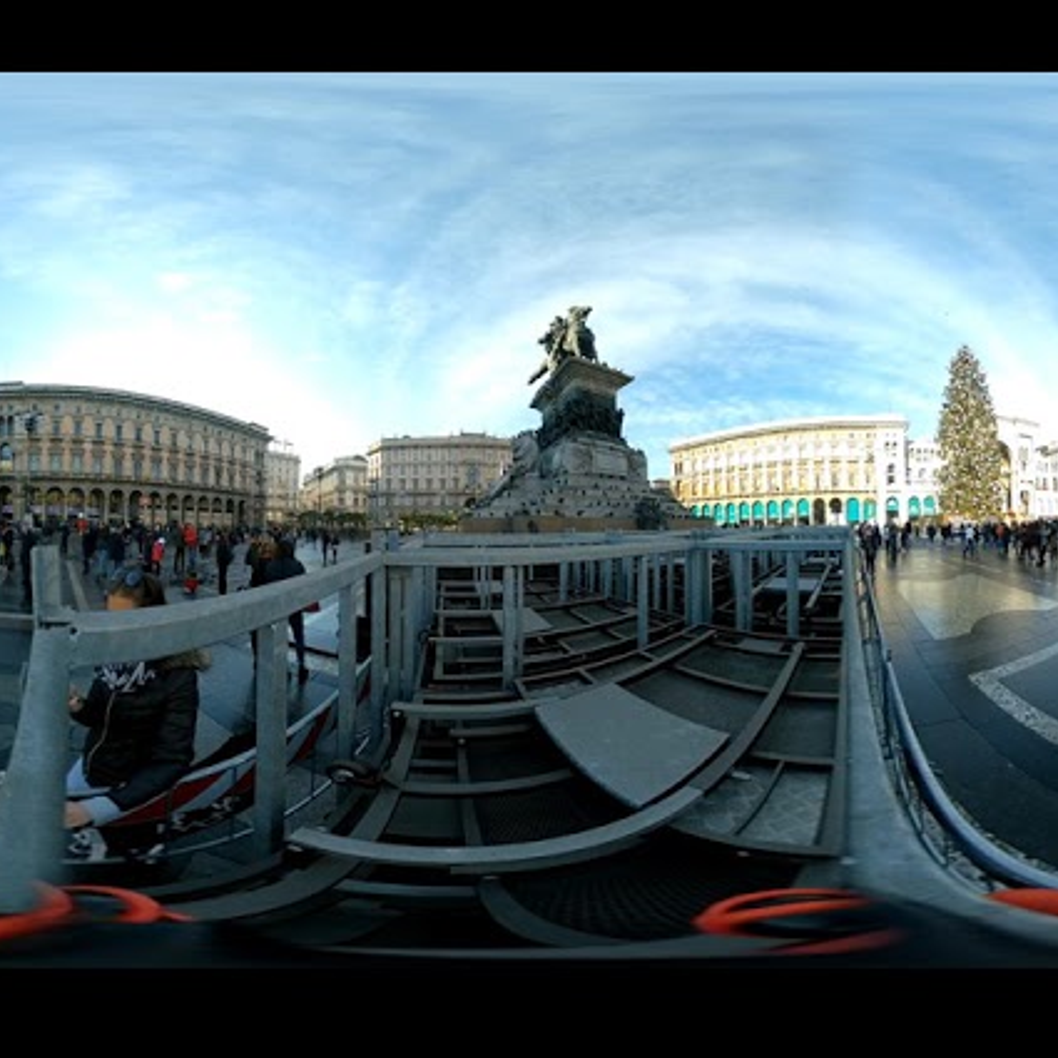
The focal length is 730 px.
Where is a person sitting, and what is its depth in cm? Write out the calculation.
Position in the image: (130, 728)
Edge pixels: (93, 857), (160, 581)
Size in pixels = sqrt((160 - 93)^2 + (857 - 581)^2) = 284 px
Actual size: about 135.9 cm
Depth = focal length * actual size / size in pixels = 730 * 135.9 / 284 = 349.3 cm
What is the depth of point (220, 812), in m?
3.676
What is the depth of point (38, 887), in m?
3.030
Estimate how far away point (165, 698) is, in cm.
355.8
